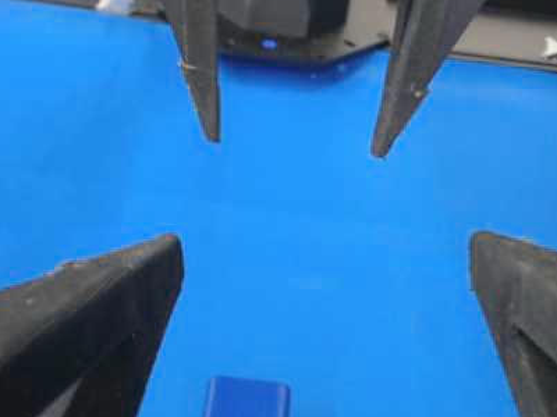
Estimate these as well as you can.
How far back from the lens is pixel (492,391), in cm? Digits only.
50.4

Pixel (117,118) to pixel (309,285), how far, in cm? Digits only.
20.2

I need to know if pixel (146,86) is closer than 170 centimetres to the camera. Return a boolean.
true

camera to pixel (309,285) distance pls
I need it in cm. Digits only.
55.0

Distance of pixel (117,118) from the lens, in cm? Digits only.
65.5

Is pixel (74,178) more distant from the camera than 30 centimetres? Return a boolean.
true

